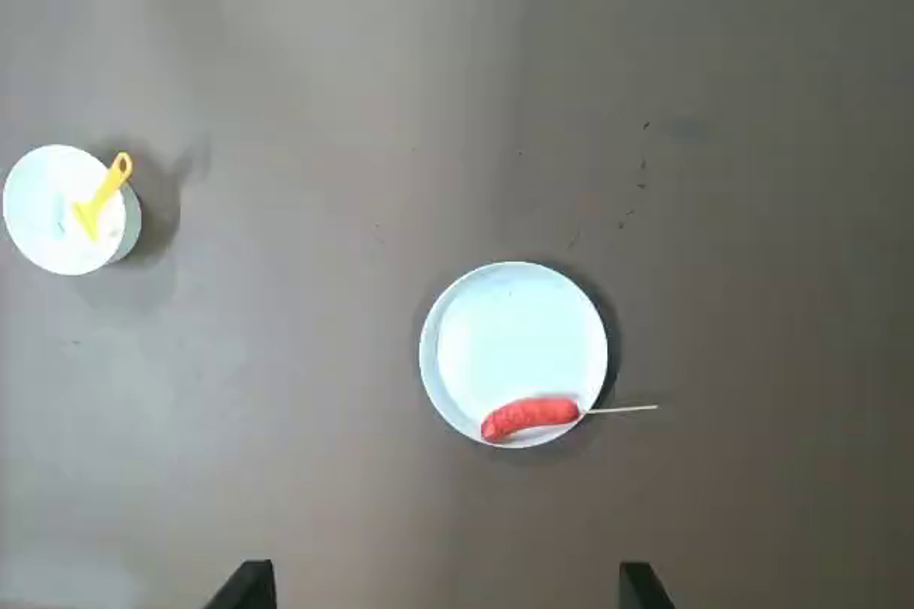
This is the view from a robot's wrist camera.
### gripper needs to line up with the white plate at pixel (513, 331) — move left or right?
right

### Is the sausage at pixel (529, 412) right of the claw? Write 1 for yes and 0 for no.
1

